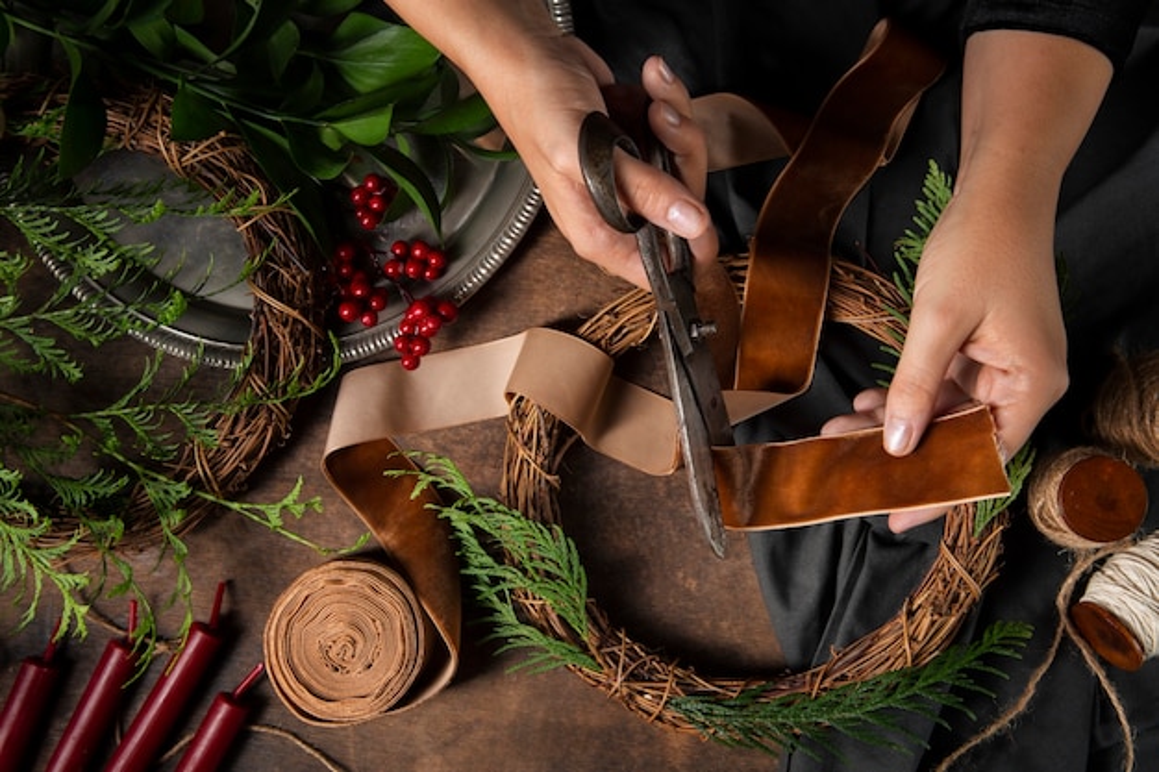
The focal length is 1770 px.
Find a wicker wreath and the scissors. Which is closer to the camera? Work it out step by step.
Wicker wreath: at (676, 678), depth ~ 98.9 cm
Scissors: at (669, 310), depth ~ 85.6 cm
Depths: 85.6 < 98.9
Answer: scissors
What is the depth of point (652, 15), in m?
1.018
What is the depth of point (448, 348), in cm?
105.6
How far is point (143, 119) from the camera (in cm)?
95.5
